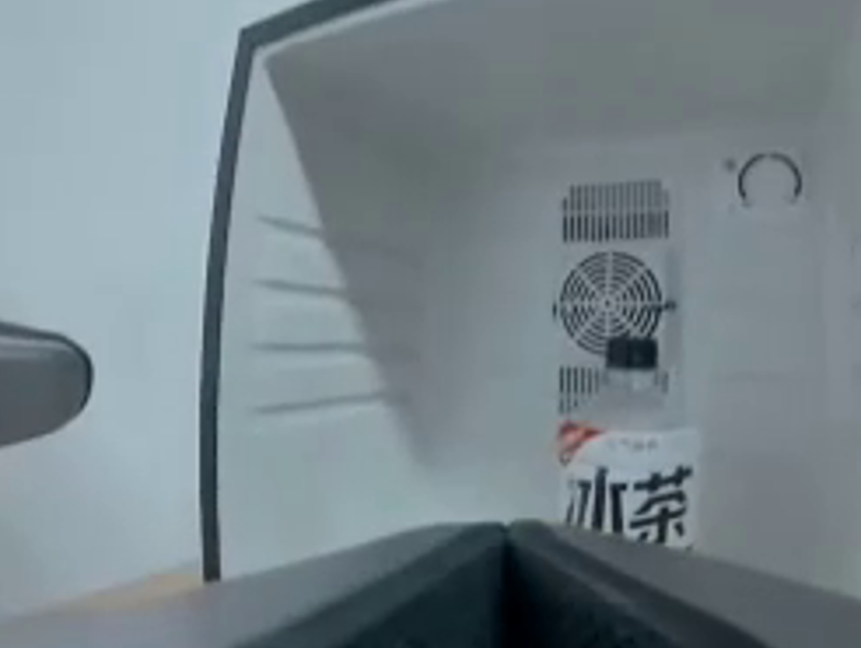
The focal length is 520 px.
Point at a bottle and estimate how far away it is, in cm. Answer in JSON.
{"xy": [621, 450], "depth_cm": 25.8}
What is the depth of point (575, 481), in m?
0.268
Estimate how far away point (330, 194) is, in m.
0.370
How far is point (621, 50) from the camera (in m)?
0.291
